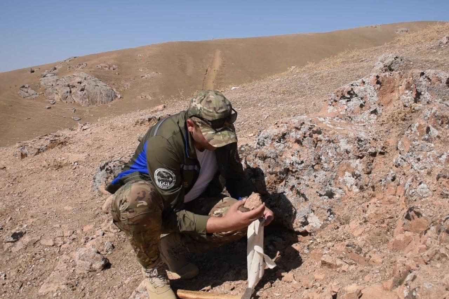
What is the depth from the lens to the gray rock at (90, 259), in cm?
310.2
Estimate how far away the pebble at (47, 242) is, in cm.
360.4
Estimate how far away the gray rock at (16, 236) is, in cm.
366.0
